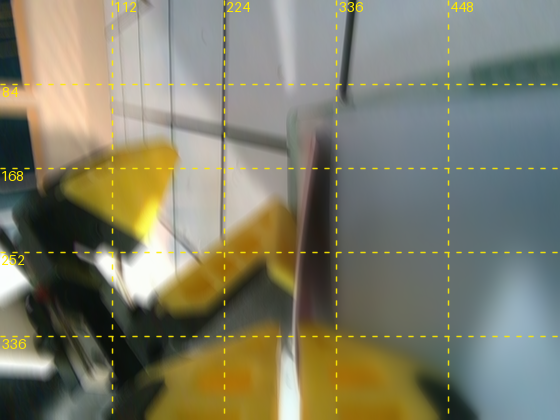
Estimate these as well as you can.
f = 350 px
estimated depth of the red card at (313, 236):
4.6 in
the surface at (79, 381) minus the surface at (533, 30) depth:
1.6 in
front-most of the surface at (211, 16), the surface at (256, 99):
the surface at (256, 99)
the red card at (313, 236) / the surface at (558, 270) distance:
2.6 in
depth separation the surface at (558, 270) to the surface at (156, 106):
10.1 in
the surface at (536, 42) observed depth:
2.9 in
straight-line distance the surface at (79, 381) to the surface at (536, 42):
6.3 in
